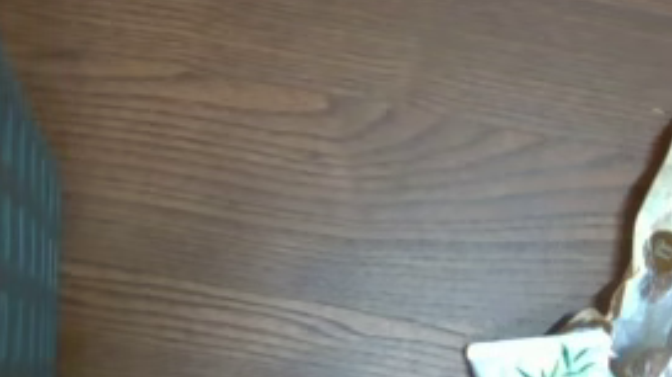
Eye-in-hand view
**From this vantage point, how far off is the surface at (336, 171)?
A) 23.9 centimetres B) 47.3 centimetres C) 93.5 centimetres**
B) 47.3 centimetres

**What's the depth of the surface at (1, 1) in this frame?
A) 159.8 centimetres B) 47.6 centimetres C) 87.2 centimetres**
B) 47.6 centimetres

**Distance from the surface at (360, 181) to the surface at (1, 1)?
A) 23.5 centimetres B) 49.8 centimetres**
A) 23.5 centimetres

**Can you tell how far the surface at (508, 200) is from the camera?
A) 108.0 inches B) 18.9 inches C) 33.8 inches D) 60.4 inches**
B) 18.9 inches

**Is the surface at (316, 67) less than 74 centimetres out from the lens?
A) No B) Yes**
B) Yes

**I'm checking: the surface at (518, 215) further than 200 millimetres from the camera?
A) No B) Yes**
B) Yes

